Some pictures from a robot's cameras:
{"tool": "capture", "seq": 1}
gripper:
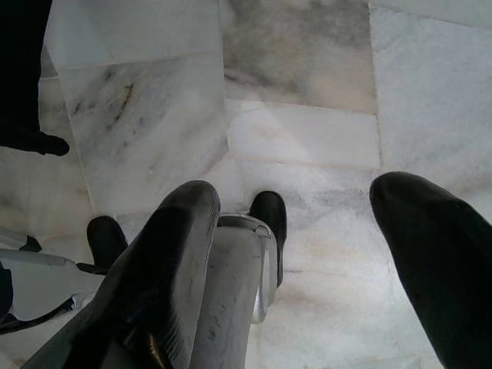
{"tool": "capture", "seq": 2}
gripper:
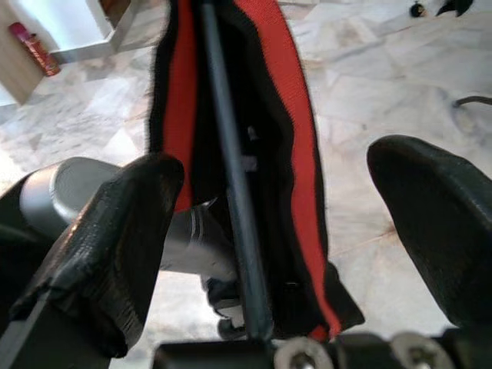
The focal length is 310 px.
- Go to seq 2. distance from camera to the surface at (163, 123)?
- It's about 106 mm away.
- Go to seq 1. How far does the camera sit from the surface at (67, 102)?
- The camera is 645 mm from the surface at (67, 102).
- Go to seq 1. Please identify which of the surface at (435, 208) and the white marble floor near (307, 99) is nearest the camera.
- It's the surface at (435, 208).
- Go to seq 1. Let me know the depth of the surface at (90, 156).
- About 641 mm from the camera.
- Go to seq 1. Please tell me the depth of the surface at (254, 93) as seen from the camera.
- It's about 631 mm away.
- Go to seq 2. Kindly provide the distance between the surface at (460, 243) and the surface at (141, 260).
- My estimate is 68 mm.
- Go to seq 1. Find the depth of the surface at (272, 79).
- It's 631 mm away.
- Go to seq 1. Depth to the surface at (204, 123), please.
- Close to 634 mm.
